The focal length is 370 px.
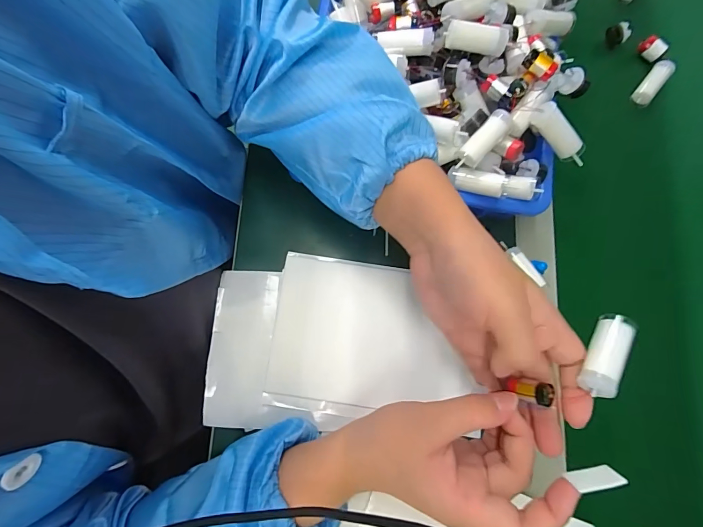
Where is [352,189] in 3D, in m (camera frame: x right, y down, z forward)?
(0.001, -0.055, 0.276)

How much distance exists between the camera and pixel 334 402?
356mm

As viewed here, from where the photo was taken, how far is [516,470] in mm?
246

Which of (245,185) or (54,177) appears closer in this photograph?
(54,177)

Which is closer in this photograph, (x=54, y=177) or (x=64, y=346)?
(x=54, y=177)

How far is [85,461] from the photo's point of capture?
256 mm

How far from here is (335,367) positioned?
0.370 meters

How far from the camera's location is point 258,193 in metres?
0.404

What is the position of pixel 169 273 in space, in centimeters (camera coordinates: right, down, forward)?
(-13.6, 0.8, 27.8)

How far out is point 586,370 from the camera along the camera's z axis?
0.770 ft

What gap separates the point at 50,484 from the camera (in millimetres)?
235

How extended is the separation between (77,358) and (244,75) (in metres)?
0.226

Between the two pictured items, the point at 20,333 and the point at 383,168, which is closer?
the point at 20,333

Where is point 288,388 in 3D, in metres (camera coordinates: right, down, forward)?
(-0.061, 0.121, 0.360)

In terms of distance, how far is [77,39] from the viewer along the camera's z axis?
7.02 inches

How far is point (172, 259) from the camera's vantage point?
0.280 metres

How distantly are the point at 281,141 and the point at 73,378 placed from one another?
0.708 ft

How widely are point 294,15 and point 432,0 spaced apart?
13.7cm

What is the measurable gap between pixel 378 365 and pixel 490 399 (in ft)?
0.445

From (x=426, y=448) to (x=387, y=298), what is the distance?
16.3 cm

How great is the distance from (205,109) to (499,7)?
0.872 ft

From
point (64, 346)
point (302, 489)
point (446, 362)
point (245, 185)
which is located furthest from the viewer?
point (245, 185)

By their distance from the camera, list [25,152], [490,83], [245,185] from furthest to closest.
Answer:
[245,185], [490,83], [25,152]
